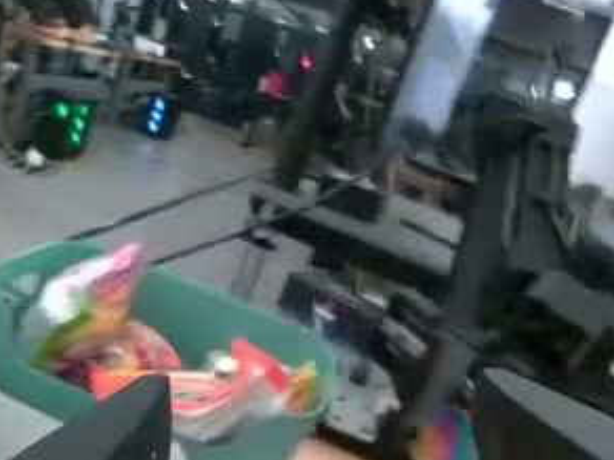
> Depth of the spot at <240, 440> from the viewer? (in centimetres) Say it as you would aloud.
Forty-five centimetres.
> If you measured straight from the spot at <533, 353> to the spot at <150, 139> with a ruler, what would you get? (in centimetres) Say it as you would aloud.
Five hundred seventy centimetres.
> Not the pixel distance, the real one: how far is the spot at <240, 440> from the spot at <41, 87>? (in centimetres) Say it as you would aloud.
Four hundred sixty-one centimetres.
> depth of the spot at <533, 353>
(in centimetres) Say it as you would aloud.
Forty-two centimetres.
> How far away does the spot at <413, 242> sit from the point where this was shot? (in centimetres) Say it as you would aloud.
One hundred eleven centimetres.
> Could you figure out which of the spot at <495, 301> and the spot at <150, 139> is farther away?
The spot at <150, 139>.
